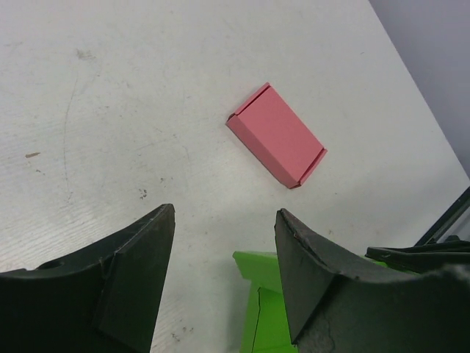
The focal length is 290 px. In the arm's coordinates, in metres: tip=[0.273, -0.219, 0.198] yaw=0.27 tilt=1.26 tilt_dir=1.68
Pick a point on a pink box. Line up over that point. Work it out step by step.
Pink box: at (266, 125)
Where the gripper would land: (155, 247)
Gap right in the image ≈ 0.125 m
Gap up in the image ≈ 0.162 m
Image right, in the arm's axes = (cos(yaw), sin(yaw)) = (cos(0.27), sin(0.27)) = (0.964, 0.267)
Image up, in the arm's axes = (-sin(yaw), cos(yaw)) = (-0.267, 0.964)
Move = gap right · image right + gap up · image up = 0.125 · (0.964, 0.267) + 0.162 · (-0.267, 0.964) = (0.077, 0.190) m
New position = tip + move = (0.273, -0.219) + (0.077, 0.190) = (0.350, -0.029) m
Length of the move = √(0.077² + 0.190²) = 0.205 m
Lined up to begin with (within 0.02 m)? 0.205 ≥ 0.02, so no
